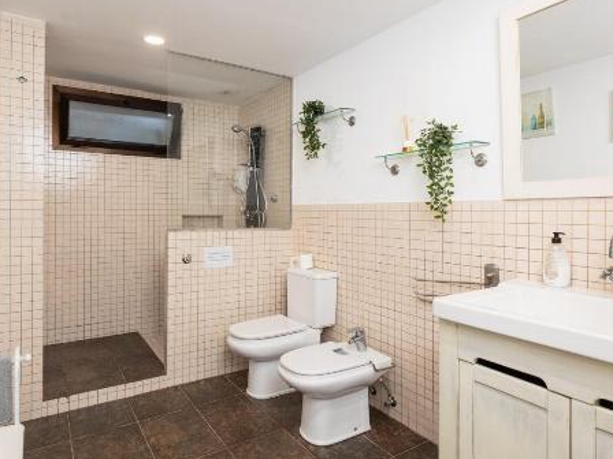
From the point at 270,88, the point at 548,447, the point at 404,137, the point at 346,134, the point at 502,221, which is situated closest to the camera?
the point at 548,447

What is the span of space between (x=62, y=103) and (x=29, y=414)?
7.65ft

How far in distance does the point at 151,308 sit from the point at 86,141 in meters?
1.53

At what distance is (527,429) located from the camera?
4.01 ft

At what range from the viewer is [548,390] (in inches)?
46.3

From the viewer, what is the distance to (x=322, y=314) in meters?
2.71

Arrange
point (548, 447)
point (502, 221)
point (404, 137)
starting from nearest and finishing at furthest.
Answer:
1. point (548, 447)
2. point (502, 221)
3. point (404, 137)

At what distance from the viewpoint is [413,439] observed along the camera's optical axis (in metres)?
2.15

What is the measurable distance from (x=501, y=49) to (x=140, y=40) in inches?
83.2

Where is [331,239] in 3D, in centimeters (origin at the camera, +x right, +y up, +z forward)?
(17, -6, 278)

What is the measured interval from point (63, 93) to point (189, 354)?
2348mm

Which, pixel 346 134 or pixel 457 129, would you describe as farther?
pixel 346 134

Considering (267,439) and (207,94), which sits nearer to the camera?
(267,439)

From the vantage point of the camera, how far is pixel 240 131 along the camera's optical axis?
10.2 feet

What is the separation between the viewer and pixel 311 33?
2375 mm

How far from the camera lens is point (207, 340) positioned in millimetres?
2828

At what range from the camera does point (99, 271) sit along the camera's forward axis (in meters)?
3.41

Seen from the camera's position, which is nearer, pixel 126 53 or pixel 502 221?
pixel 502 221

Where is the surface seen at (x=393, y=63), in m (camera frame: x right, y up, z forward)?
(0.50, 0.97, 2.30)

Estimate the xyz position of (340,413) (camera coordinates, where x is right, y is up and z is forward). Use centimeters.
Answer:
(17, -95, 212)

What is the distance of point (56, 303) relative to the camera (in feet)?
10.6

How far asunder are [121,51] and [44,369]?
2.31 meters

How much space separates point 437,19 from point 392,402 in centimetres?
210
